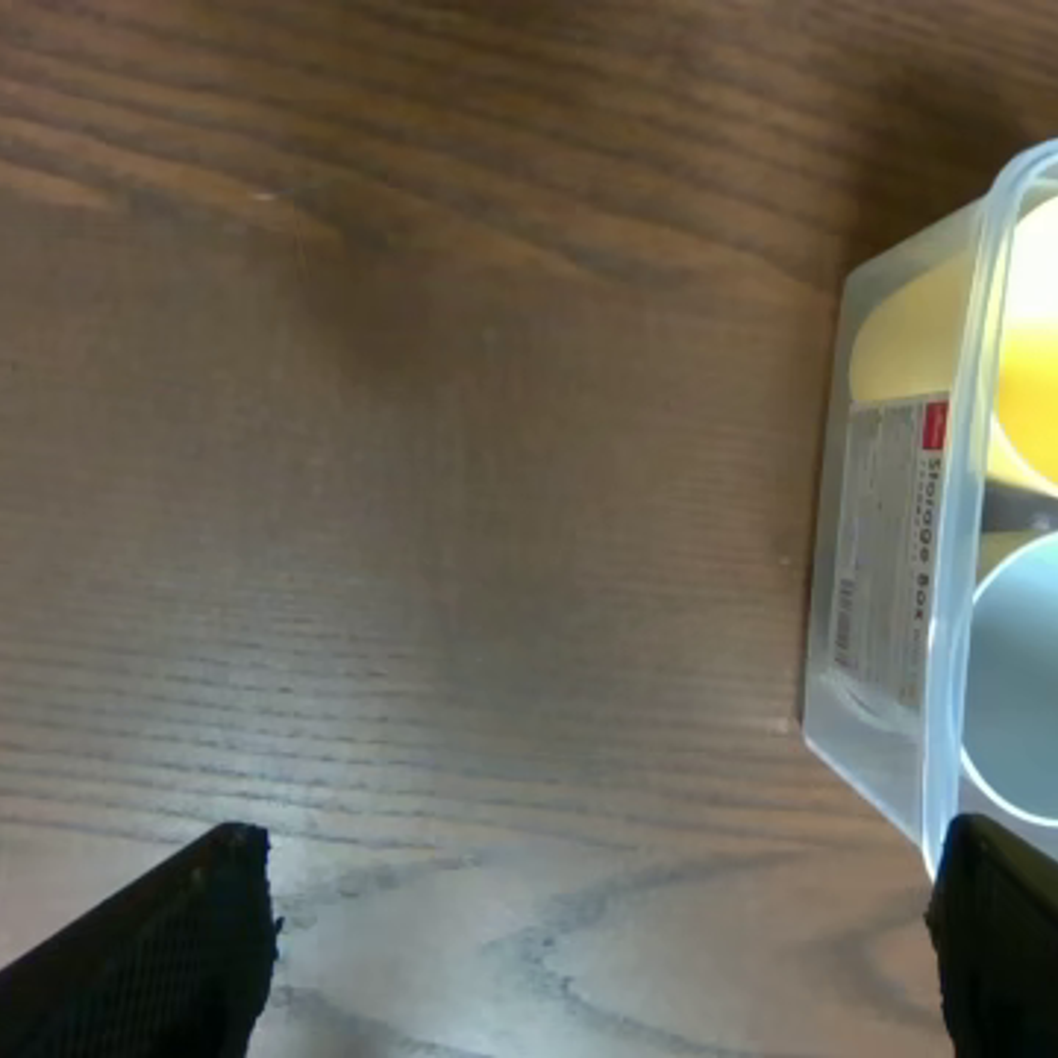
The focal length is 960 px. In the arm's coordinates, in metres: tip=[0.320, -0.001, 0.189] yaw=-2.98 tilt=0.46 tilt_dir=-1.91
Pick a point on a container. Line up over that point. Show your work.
Container: at (909, 559)
Spot straight below the gripper: (435, 621)
Gap right in the image ≈ 0.104 m
Gap up in the image ≈ 0.025 m
Image right, in the arm's axes = (cos(yaw), sin(yaw)) = (cos(-2.98), sin(-2.98)) = (-0.987, -0.161)
Image up, in the arm's axes = (-sin(yaw), cos(yaw)) = (0.161, -0.987)
Move = gap right × image right + gap up × image up = 0.104 × (-0.987, -0.161) + 0.025 × (0.161, -0.987) = (-0.099, -0.041) m
Goal = tip + move = (0.320, -0.001) + (-0.099, -0.041) = (0.221, -0.042) m
Length of the move = √((-0.099)² + (-0.041)²) = 0.107 m
Already lined up (within 0.02 m)? 0.107 ≥ 0.02, so no
